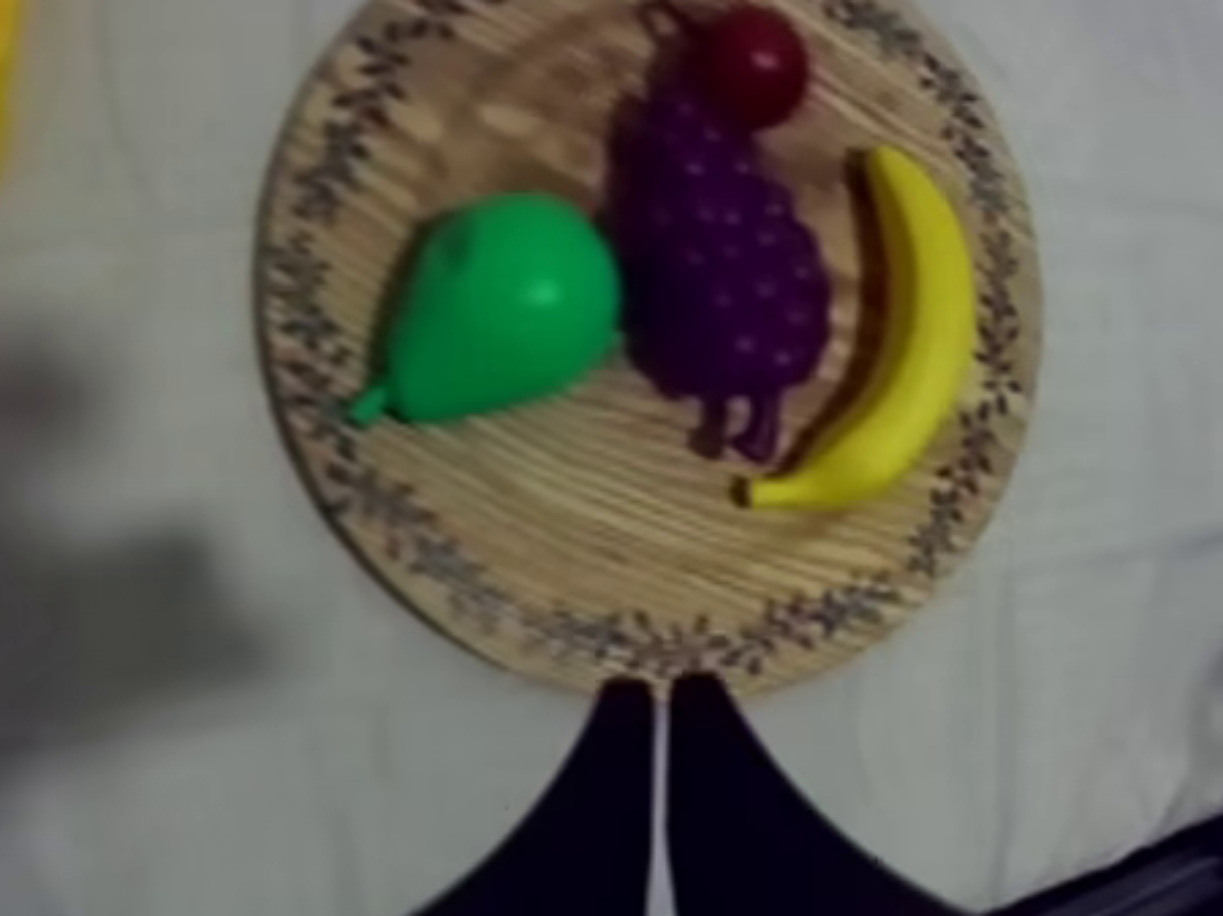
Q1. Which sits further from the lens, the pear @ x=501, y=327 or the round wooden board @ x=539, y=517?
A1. The round wooden board

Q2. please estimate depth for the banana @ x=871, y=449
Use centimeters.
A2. About 39.4 centimeters

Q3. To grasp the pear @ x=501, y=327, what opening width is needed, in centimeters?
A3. About 7.7 centimeters

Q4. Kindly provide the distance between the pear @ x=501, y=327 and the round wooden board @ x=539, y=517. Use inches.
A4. About 3.3 inches

